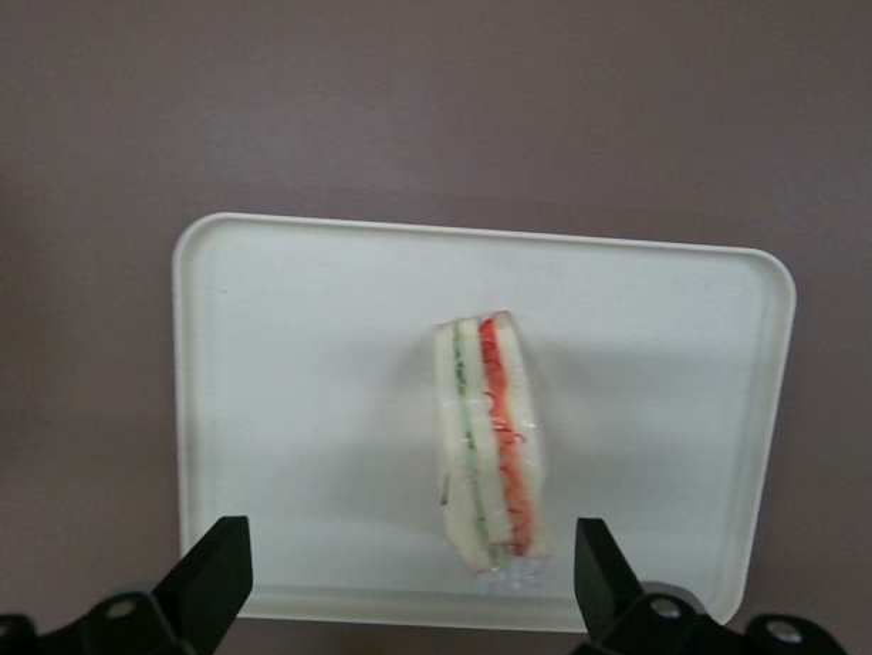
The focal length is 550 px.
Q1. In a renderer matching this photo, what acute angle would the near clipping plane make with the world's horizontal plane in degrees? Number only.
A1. 8

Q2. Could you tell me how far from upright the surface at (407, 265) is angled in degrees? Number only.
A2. 90

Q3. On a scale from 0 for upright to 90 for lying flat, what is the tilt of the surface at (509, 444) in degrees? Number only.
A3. 50

